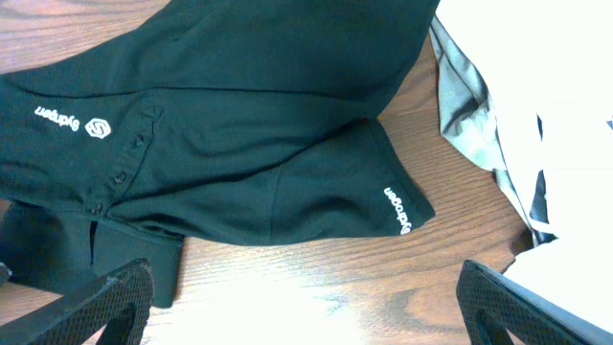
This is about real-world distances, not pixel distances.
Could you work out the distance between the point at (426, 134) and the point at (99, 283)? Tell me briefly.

Around 32.8 cm.

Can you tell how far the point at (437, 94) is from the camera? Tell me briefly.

Around 34.5 cm.

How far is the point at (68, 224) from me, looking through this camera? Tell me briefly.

33.4 cm, roughly.

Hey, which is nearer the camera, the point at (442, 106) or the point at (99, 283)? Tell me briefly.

The point at (99, 283), it seems.

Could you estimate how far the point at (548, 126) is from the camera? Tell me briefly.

The point at (548, 126) sits about 29.4 cm away.

